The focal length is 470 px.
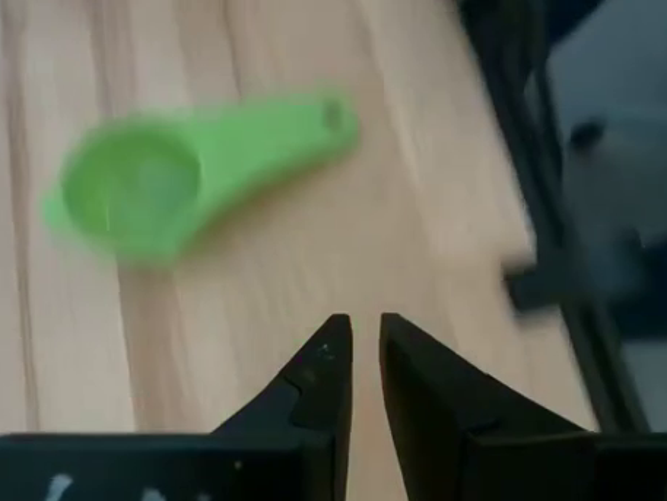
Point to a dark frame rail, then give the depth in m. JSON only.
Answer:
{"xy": [533, 178], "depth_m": 0.217}

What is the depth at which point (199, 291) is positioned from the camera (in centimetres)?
20.7

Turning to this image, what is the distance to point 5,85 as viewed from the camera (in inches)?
9.22

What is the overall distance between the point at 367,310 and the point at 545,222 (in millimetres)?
88

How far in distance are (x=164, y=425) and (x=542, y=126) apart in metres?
0.213

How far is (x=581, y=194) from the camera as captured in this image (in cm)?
23.3

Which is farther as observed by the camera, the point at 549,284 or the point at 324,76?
the point at 324,76

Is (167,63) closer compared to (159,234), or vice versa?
(159,234)

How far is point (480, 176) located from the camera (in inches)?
8.54

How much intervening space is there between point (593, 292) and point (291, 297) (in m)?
0.127

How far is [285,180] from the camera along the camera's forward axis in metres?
0.219

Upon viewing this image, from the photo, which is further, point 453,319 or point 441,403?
point 453,319

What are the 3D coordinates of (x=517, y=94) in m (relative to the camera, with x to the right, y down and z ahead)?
(0.086, -0.073, 0.224)

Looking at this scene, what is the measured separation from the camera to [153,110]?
0.749 feet

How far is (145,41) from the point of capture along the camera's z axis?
0.238 m

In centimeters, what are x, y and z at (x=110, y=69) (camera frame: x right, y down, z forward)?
(-11.3, -9.1, 23.4)

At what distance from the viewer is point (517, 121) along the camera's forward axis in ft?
0.731

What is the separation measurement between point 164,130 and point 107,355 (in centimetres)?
10.0

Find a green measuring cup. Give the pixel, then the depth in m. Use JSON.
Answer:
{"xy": [186, 174], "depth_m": 0.194}

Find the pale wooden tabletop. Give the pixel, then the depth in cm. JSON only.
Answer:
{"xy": [241, 294], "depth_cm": 20.7}
